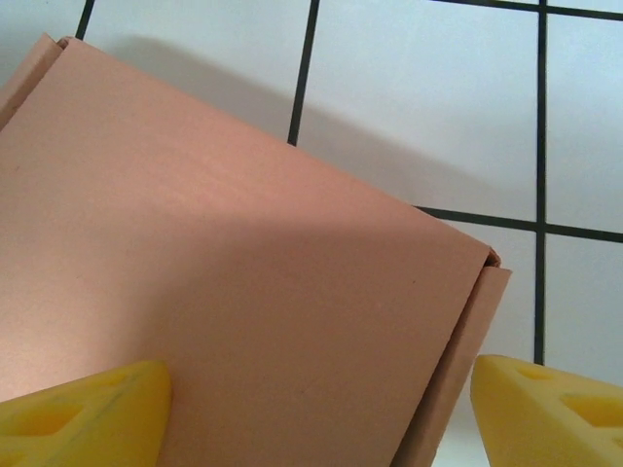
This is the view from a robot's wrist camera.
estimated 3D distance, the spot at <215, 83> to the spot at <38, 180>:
8.1 cm
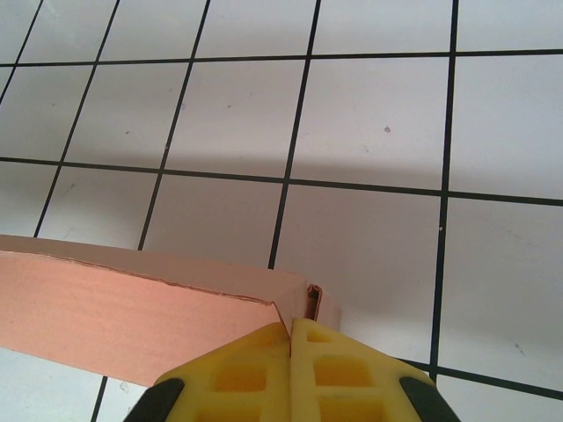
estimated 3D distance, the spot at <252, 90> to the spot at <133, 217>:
13.2 cm
